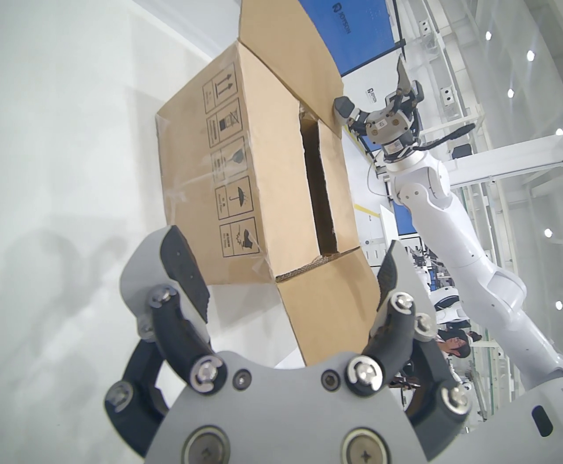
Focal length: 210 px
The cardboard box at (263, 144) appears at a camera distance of 20 cm.
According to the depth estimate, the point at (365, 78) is 277 cm from the camera.
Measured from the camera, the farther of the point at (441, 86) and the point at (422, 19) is the point at (441, 86).
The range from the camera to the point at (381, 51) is 238 cm.
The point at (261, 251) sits 18 cm from the camera.
